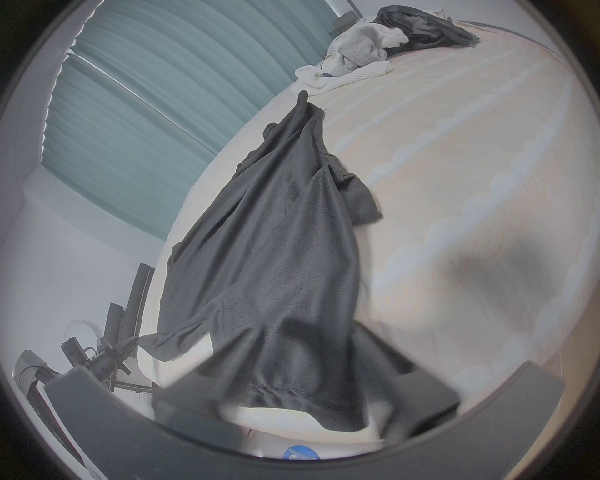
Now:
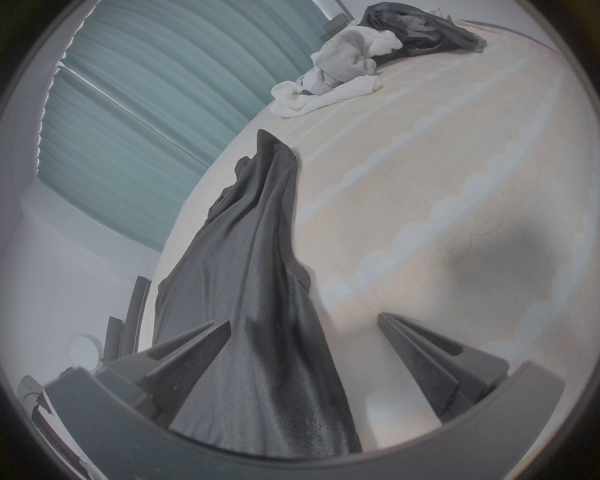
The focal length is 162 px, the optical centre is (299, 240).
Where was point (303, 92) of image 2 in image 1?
[324, 74]
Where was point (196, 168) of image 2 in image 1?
[203, 156]
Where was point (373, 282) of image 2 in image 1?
[406, 161]
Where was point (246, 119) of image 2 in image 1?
[255, 107]
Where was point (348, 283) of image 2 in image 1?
[388, 166]
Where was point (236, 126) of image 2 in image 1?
[245, 114]
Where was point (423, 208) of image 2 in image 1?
[429, 125]
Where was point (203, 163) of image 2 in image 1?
[212, 150]
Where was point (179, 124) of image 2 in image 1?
[189, 111]
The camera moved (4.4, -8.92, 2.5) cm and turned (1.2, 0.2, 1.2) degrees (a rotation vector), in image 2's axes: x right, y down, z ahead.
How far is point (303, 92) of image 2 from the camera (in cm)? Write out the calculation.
Match in image 1: (324, 74)
Lens distortion: too large to triangulate
Estimated depth ≈ 28.3 cm
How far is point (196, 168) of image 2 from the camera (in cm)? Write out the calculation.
Match in image 1: (203, 156)
Lens distortion: too large to triangulate
Estimated depth ≈ 140.1 cm
